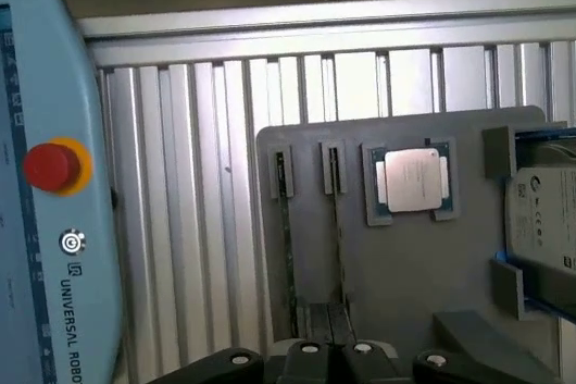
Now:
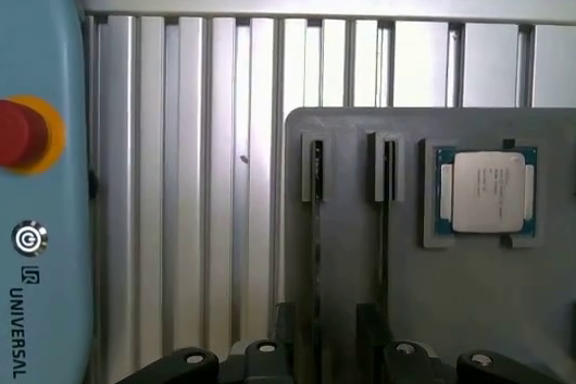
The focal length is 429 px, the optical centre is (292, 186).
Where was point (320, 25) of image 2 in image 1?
[277, 61]
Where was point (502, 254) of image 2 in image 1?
[431, 226]
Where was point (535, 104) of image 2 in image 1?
[447, 108]
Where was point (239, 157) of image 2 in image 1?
[224, 168]
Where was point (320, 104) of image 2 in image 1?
[282, 123]
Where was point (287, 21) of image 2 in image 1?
[251, 61]
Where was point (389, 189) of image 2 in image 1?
[335, 184]
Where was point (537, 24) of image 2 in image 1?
[444, 47]
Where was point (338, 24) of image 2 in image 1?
[291, 60]
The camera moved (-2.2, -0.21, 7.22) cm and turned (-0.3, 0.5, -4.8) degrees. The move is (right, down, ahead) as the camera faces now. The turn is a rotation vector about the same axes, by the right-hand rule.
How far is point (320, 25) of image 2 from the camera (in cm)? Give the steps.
In image 1: (277, 61)
Lens distortion: small
Without the rotation = (277, 61) rotated by (0.3, -0.5, 4.8) degrees = (284, 58)
Shift in x = 284 - 320 = -36 px
Pixels from centre = 284 - 292 = -8 px
Depth = (focal length · move right - pixels from centre · move ahead) / shift = (429 · (-2.2) - (-8) · 7.22) / (-36) = (-943.8 - (-57.76)) / (-36) = -886.04 / (-36) = 24.6 cm
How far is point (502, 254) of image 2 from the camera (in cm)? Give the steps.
In image 1: (431, 226)
Lens distortion: small
Without the rotation = (431, 226) rotated by (0.3, -0.5, 4.8) degrees = (423, 235)
Shift in x = 423 - 502 = -79 px
Pixels from centre = 423 - 292 = 131 px
Depth = (focal length · move right - pixels from centre · move ahead) / shift = (429 · (-2.2) - 131 · 7.22) / (-79) = (-943.8 - 945.82) / (-79) = -1889.62 / (-79) = 23.9 cm
